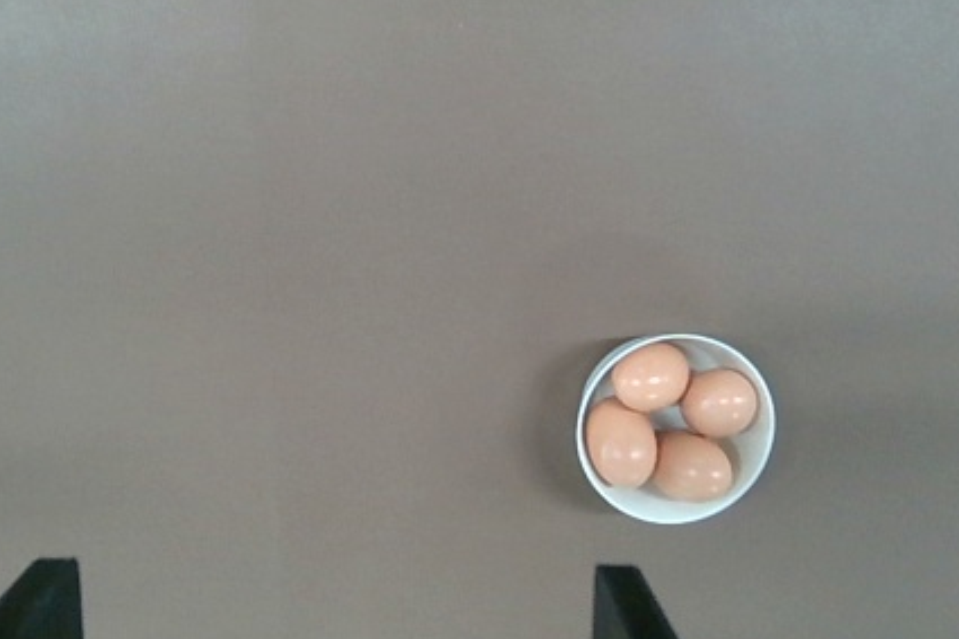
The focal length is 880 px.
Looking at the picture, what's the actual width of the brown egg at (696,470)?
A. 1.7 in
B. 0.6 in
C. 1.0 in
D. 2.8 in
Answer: A
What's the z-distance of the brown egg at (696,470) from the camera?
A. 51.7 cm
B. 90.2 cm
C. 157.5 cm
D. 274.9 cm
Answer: A
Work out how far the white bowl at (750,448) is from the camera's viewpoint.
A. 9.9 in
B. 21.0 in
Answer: B
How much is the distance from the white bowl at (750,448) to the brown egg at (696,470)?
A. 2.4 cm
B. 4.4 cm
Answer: B
